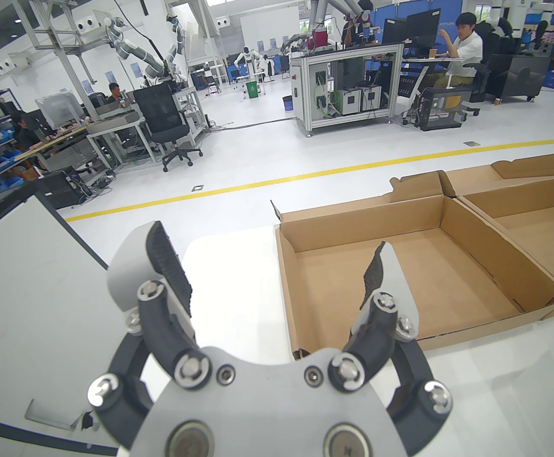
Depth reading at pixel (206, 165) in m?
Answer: Close to 2.81 meters.
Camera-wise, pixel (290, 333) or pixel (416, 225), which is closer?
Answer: Pixel (290, 333) is closest.
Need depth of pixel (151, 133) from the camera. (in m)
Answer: The depth is 2.74 meters.
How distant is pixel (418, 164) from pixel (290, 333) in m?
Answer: I'd say 2.33 meters.
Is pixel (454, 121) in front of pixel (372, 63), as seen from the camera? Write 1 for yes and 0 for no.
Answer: 1
